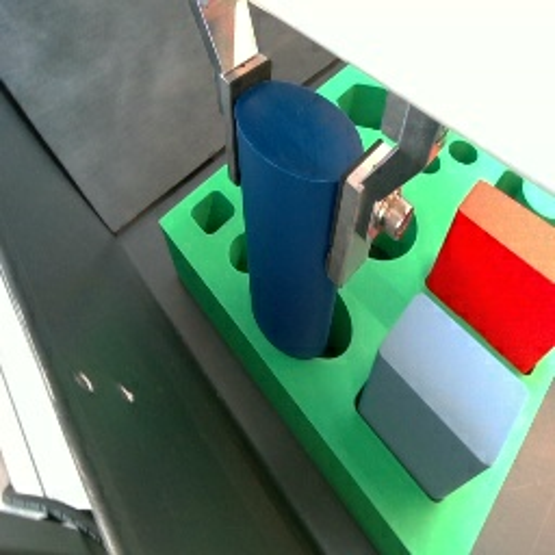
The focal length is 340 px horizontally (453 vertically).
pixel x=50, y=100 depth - 0.274 metres
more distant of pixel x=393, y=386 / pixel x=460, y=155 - pixel x=460, y=155
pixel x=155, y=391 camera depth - 0.142 metres
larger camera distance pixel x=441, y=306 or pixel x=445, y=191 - pixel x=445, y=191
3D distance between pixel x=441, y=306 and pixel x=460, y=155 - 0.129 metres
